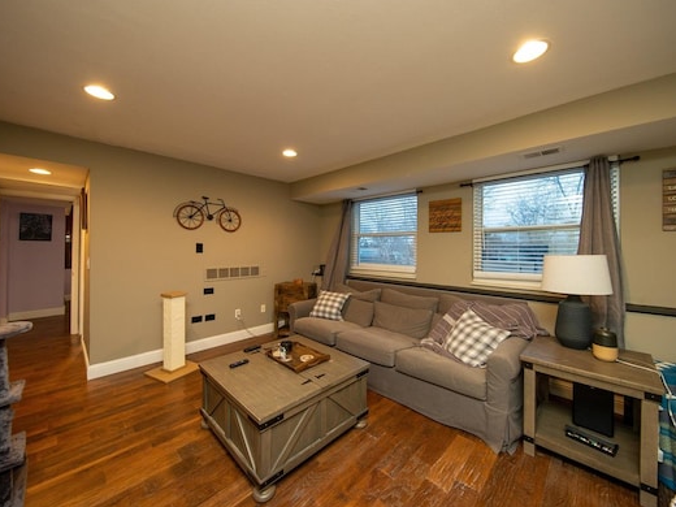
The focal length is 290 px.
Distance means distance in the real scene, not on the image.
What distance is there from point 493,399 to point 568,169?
2074 mm

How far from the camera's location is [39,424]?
2.20 meters

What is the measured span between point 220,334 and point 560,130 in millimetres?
4157

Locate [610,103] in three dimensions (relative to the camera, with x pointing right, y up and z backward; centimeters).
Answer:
(174, 96, -180)

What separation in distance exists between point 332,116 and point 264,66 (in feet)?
2.33

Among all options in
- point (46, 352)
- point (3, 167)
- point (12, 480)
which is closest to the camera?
point (12, 480)

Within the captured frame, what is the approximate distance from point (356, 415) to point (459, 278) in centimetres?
187

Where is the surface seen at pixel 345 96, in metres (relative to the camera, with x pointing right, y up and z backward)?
(0.05, 1.07, -1.92)

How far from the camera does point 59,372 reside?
121 inches

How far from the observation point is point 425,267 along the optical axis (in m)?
3.54

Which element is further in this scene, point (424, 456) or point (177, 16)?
point (424, 456)

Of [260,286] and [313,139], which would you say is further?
[260,286]

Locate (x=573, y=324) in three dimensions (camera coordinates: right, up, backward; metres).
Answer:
(1.69, -0.50, -2.06)

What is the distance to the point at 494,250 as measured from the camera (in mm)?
3026

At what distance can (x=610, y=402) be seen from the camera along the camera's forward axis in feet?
6.08

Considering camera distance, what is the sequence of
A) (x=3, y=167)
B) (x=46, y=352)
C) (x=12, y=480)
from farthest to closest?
(x=46, y=352)
(x=3, y=167)
(x=12, y=480)

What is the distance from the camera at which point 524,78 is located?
66.1 inches

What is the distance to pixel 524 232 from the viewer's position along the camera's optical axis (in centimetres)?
283

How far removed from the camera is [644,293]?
221 cm

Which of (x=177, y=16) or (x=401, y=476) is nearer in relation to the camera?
(x=177, y=16)

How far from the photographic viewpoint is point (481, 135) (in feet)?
7.80

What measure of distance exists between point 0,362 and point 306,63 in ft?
7.29

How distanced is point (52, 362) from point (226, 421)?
9.50 ft
